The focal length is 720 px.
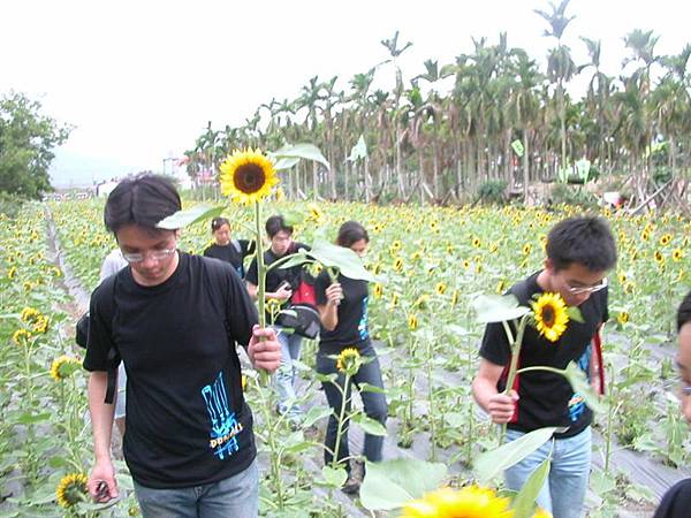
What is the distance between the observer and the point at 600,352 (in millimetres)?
2072

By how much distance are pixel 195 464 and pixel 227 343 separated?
0.91 feet

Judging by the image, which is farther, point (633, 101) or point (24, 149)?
point (24, 149)

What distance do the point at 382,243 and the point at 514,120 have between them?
67.1ft

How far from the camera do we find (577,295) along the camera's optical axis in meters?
1.81

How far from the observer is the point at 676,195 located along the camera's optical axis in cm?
1916

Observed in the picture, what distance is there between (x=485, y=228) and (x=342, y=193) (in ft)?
112

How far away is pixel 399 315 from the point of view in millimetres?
6039

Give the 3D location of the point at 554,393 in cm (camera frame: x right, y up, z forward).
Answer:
(56, -36, 193)

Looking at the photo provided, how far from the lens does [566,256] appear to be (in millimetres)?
1760

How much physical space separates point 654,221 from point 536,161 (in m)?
28.7

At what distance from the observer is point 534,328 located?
1818mm

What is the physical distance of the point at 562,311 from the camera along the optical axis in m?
1.67

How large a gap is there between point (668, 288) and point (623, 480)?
248cm

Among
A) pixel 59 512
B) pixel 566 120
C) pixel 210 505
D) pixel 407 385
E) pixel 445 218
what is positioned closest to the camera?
pixel 210 505

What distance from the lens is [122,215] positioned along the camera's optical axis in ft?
4.90

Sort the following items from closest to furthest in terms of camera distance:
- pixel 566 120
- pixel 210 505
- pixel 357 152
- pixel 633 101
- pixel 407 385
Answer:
pixel 210 505 < pixel 407 385 < pixel 357 152 < pixel 633 101 < pixel 566 120

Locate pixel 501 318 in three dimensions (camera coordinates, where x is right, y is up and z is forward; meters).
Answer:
(0.28, -0.11, 1.29)

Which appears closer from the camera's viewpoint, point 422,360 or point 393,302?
point 422,360

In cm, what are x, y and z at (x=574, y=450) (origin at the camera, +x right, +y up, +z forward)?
(64, -54, 201)

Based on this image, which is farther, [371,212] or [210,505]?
[371,212]

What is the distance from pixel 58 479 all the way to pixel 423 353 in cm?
195

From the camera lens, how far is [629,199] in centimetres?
2347
